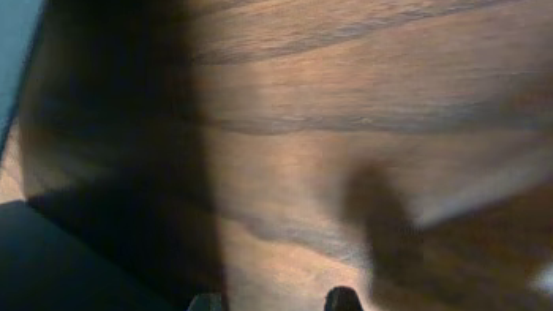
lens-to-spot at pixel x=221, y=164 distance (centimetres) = 13.6
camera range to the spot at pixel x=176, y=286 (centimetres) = 16.9
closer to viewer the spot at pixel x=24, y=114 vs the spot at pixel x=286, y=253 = spot at pixel x=286, y=253
